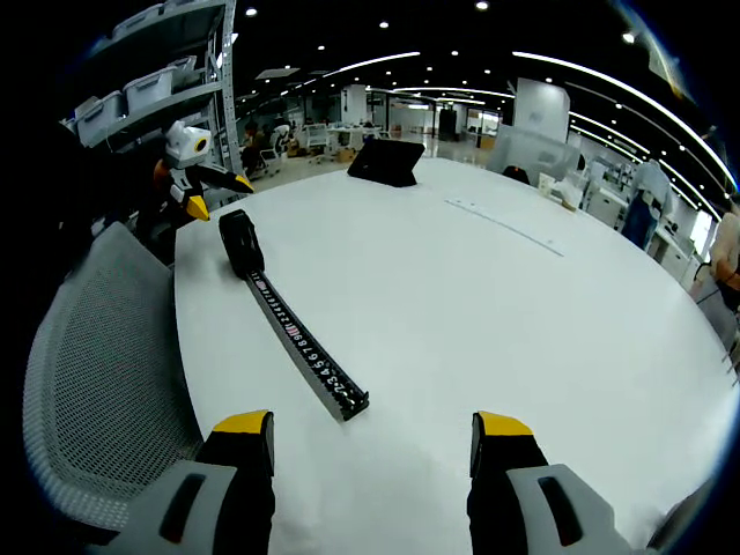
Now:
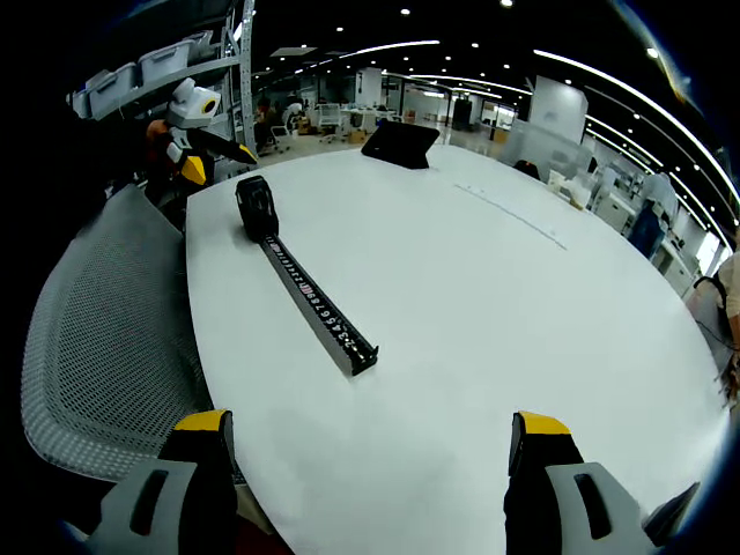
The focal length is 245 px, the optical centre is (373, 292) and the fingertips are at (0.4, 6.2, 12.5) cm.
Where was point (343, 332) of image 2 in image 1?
[332, 376]
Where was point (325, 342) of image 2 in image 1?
[314, 387]
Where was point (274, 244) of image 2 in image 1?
[260, 281]
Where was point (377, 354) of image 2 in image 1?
[368, 398]
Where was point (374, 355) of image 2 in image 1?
[364, 399]
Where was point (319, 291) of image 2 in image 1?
[306, 333]
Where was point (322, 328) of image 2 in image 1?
[309, 373]
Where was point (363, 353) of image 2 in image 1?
[353, 398]
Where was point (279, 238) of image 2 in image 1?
[264, 275]
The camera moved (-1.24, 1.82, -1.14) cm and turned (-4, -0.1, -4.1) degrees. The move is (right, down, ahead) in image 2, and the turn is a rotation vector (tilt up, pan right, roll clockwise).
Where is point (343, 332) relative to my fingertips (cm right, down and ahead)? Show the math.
In image 1: (332, 376)
Lens distortion: too large to triangulate
Depth: about 20.6 cm
Right of the camera = (x - centre x) * depth / focal length = (343 - 373) * 20.6 / 245 = -2.5 cm
Down from the camera = (y - centre y) * depth / focal length = (332 - 292) * 20.6 / 245 = 3.4 cm
Offset = (right, down, depth) - fingertips = (-2.5, 3.4, 20.6) - (0.4, 6.2, 12.5) = (-2.9, -2.8, 8.1) cm
Between the fingers? no
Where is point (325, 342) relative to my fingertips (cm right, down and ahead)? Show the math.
In image 1: (314, 387)
Lens distortion: too large to triangulate
Depth: about 20.6 cm
Right of the camera = (x - centre x) * depth / focal length = (325 - 373) * 20.6 / 245 = -4.0 cm
Down from the camera = (y - centre y) * depth / focal length = (342 - 292) * 20.6 / 245 = 4.2 cm
Offset = (right, down, depth) - fingertips = (-4.0, 4.2, 20.6) - (0.4, 6.2, 12.5) = (-4.4, -2.0, 8.1) cm
Between the fingers? no
